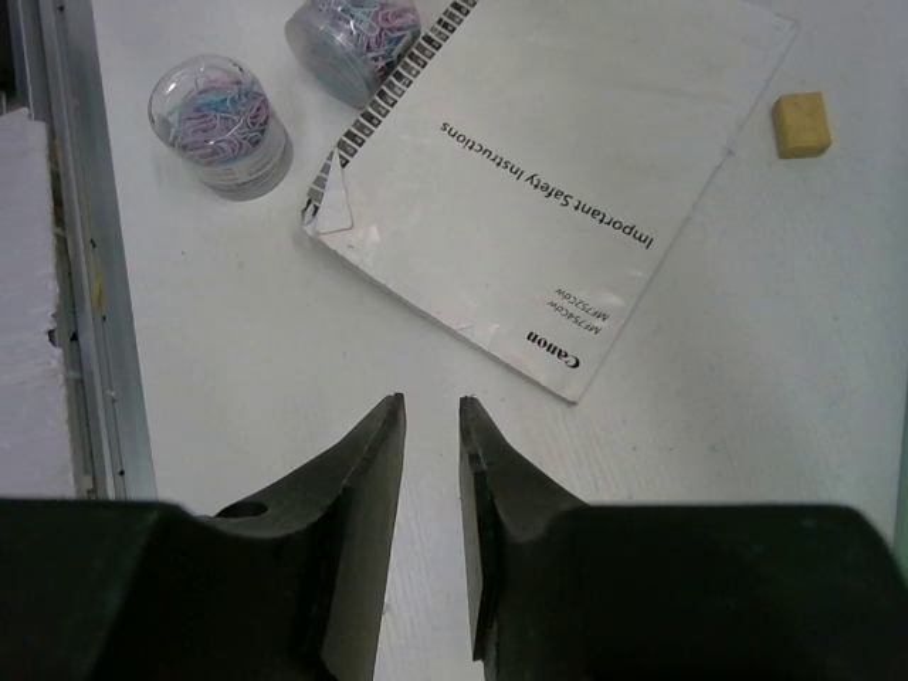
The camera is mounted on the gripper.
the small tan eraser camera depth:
11.6 inches.
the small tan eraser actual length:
1.4 inches.
